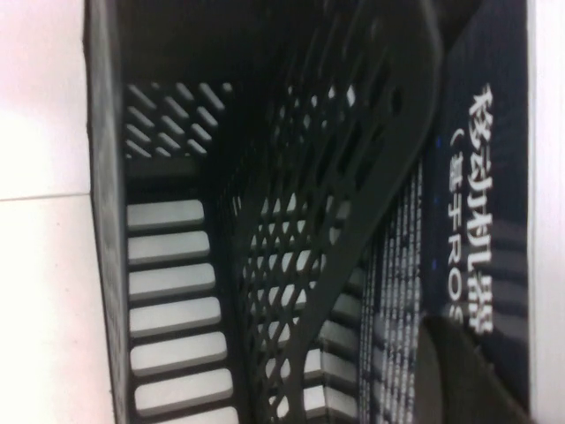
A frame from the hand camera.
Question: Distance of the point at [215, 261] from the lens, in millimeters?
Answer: about 384 mm

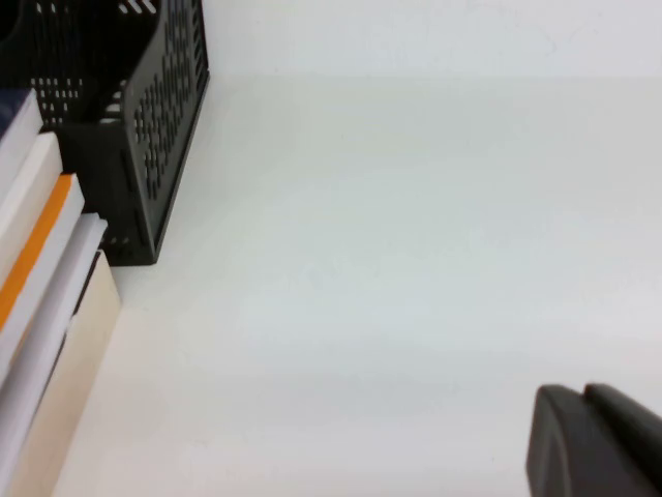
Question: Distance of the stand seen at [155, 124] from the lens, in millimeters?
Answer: about 377 mm

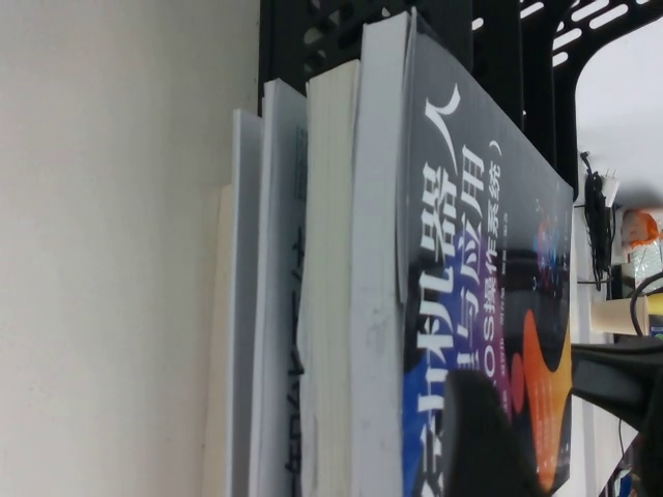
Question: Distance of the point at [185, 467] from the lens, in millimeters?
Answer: about 254 mm

